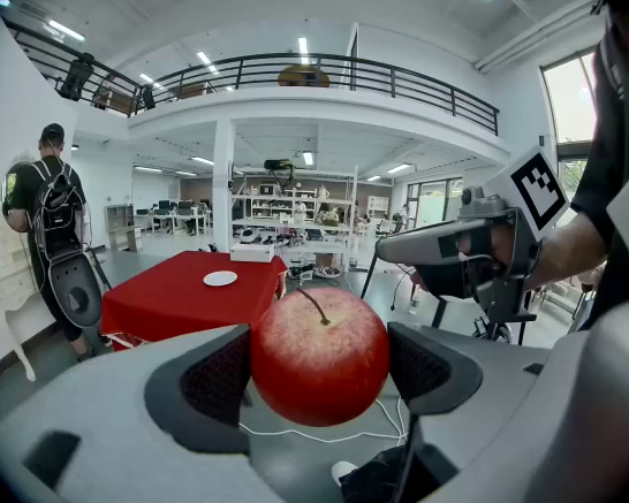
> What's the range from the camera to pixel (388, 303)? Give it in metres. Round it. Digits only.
2.00
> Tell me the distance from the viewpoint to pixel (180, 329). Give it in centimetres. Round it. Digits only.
50
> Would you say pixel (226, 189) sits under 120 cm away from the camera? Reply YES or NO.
NO.
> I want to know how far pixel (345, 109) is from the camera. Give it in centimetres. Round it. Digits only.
209
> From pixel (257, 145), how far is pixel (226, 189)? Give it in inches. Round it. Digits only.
103
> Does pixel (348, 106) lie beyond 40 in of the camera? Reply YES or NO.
YES.
